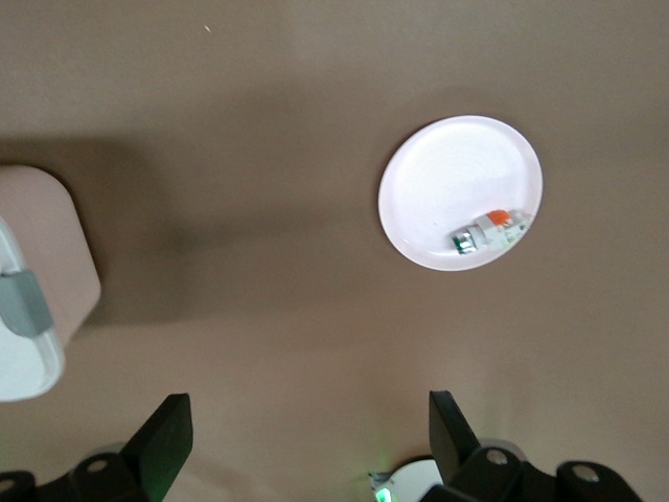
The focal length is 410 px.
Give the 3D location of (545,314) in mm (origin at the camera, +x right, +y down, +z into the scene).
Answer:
(286, 84, 552)

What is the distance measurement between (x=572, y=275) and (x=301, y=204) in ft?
1.189

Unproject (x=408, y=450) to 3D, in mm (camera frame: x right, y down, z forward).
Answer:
(119, 330, 672)

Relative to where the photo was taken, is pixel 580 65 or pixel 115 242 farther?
pixel 115 242

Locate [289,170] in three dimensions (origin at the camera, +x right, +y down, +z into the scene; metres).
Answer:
(-0.055, -0.094, 0.466)

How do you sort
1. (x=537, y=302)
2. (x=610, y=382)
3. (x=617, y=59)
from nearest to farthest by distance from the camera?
(x=617, y=59) → (x=537, y=302) → (x=610, y=382)

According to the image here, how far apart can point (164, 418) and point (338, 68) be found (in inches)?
15.10

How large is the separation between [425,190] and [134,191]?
13.55 inches

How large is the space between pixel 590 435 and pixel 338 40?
2.318ft

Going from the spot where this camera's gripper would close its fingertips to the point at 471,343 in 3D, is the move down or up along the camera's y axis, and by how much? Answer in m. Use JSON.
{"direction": "down", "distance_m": 0.069}

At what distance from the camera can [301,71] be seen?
42.0 centimetres

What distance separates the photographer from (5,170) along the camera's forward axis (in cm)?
41.8

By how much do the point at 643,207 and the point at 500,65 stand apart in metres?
0.253

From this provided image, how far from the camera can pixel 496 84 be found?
42.5 centimetres

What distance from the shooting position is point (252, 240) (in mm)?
505

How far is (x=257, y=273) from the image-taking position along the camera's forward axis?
1.724ft

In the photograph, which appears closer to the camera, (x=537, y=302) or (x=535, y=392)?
(x=537, y=302)

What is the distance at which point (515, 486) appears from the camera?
0.095m

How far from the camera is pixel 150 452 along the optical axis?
11.6 cm

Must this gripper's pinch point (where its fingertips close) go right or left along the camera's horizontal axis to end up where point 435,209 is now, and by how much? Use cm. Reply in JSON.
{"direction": "right", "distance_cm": 12.8}

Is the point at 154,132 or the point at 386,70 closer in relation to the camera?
the point at 386,70

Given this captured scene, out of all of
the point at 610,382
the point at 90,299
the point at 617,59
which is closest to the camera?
the point at 617,59

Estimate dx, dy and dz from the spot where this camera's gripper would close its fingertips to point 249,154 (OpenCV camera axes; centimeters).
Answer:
(-8.8, -17.1, 29.4)

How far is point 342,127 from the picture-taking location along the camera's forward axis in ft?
1.460

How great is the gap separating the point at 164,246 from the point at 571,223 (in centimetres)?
50.6

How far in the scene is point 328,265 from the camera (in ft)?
1.705

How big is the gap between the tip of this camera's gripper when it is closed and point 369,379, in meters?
0.462
